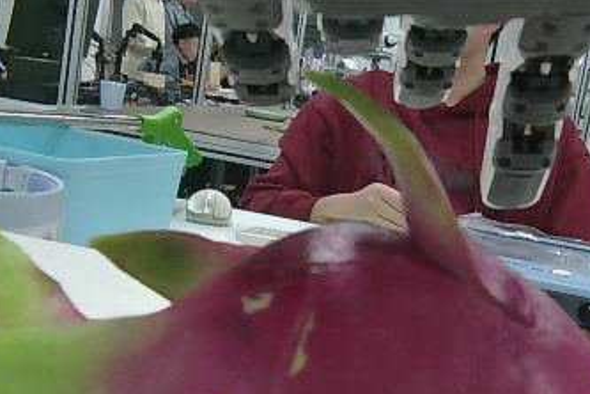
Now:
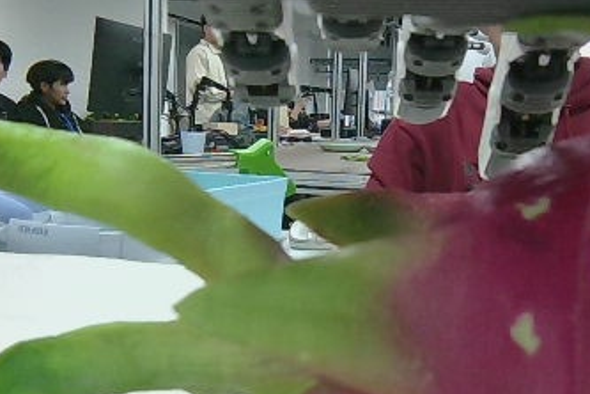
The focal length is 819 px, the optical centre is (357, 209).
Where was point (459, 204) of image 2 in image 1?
[207, 281]
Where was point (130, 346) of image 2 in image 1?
out of view
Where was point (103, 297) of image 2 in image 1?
out of view
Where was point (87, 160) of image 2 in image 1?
out of view
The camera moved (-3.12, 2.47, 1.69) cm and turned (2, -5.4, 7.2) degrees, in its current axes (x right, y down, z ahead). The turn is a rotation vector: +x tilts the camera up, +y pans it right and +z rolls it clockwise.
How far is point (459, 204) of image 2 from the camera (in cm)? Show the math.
Match in image 1: (207, 281)
Lens distortion: small
With the camera's turn undone = (207, 281) rotated by (-2, 5.4, -7.2) degrees = (297, 322)
Shift in x = 297 - 459 = -162 px
Pixels from centre = 297 - 357 = -60 px
Depth = (focal length · move right - pixels from centre · move ahead) / shift = (819 · (-3.12) - (-60) · 1.69) / (-162) = (-2555.28 - (-101.4)) / (-162) = -2453.88 / (-162) = 15.1 cm
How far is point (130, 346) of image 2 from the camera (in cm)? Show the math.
Match in image 1: out of view, so can't triangulate
Estimated depth ≈ 18.3 cm
